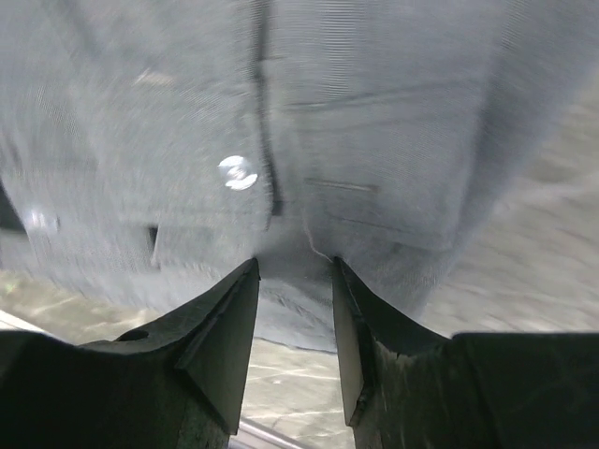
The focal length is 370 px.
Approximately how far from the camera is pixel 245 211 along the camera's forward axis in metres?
0.138

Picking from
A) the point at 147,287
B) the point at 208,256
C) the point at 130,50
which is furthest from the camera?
the point at 147,287

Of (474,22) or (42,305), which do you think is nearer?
(474,22)

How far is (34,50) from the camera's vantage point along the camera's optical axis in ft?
0.368

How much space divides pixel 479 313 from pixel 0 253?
0.769 ft

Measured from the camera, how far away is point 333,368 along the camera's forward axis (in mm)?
204

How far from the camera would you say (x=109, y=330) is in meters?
0.226

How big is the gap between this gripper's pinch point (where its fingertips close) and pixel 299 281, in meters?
0.011

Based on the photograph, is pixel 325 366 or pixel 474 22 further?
pixel 325 366

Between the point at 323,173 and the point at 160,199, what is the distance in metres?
0.067

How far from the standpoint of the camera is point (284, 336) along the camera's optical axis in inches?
7.46

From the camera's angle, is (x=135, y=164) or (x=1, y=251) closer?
(x=135, y=164)

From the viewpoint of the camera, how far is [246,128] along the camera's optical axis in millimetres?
116

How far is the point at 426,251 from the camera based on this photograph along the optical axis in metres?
0.134

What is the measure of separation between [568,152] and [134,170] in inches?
5.60

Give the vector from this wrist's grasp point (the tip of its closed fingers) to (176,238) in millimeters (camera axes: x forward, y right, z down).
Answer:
(6, -50, -11)

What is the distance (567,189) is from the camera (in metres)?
0.110

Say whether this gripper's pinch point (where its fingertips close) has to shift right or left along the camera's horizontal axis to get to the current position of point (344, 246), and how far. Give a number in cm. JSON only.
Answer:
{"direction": "right", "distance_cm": 2.0}

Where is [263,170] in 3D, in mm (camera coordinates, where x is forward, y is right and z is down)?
(125, -15, -18)

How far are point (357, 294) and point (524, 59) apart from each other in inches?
2.88

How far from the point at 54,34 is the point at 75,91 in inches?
0.68

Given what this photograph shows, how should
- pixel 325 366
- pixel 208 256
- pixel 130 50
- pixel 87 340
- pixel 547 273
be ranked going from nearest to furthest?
1. pixel 130 50
2. pixel 547 273
3. pixel 208 256
4. pixel 325 366
5. pixel 87 340

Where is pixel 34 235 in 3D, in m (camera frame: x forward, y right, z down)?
(0.172, -0.129, 0.006)

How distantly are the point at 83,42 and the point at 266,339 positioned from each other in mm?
152

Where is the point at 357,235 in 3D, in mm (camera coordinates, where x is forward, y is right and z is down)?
(135, 19, 5)

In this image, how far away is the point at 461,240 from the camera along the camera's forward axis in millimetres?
129

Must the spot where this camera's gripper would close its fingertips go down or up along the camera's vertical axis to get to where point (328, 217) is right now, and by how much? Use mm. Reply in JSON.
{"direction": "up", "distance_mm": 20}
